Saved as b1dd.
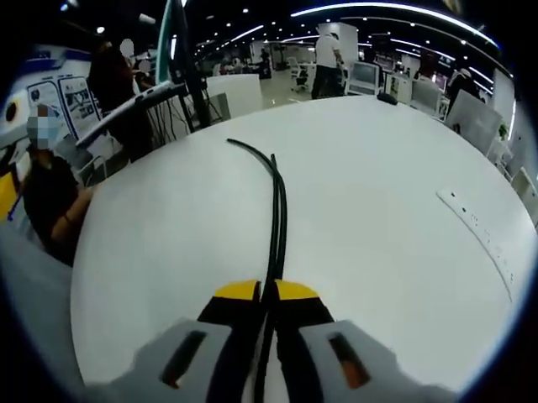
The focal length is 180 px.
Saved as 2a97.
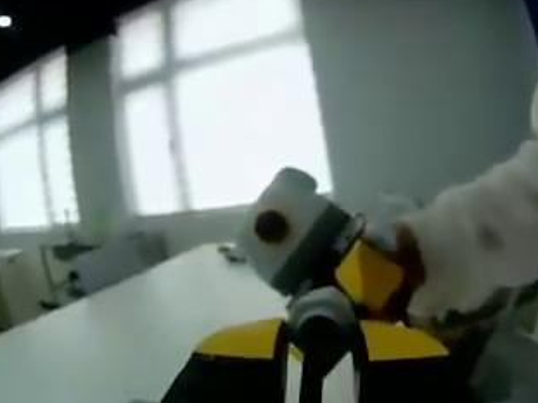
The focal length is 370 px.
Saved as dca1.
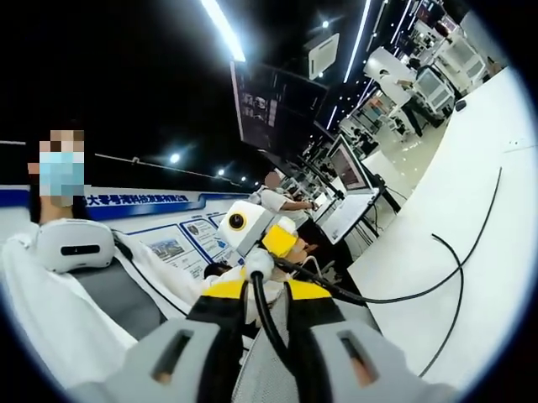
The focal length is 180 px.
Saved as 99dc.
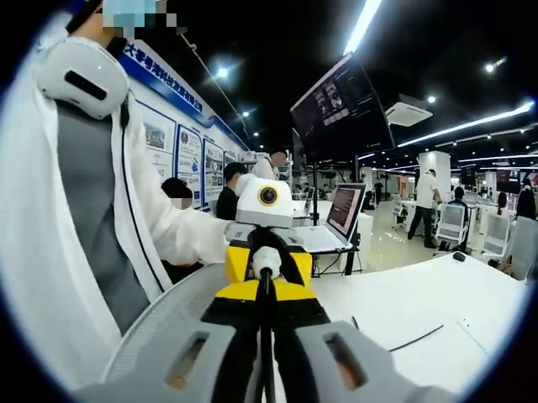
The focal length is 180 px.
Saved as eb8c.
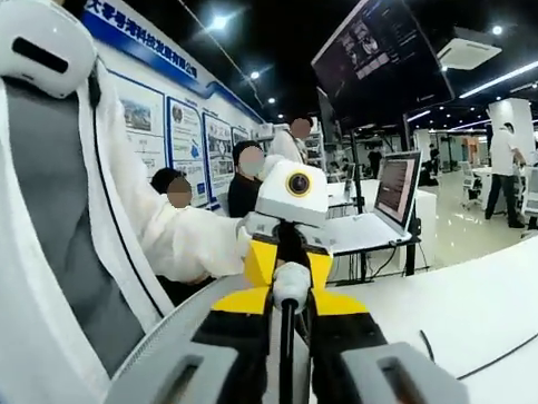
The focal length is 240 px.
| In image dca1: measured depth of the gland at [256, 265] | 120 millimeters |
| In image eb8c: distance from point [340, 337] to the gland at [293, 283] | 55 millimeters |
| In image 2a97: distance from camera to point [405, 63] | 2137 millimeters |
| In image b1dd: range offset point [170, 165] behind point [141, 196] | 53 millimeters |
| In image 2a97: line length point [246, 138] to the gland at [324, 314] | 2504 millimeters |
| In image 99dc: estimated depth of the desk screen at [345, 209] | 736 millimeters |
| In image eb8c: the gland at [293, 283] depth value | 122 millimeters |
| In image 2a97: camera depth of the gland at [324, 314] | 108 millimeters |
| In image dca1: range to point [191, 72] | 1647 millimeters |
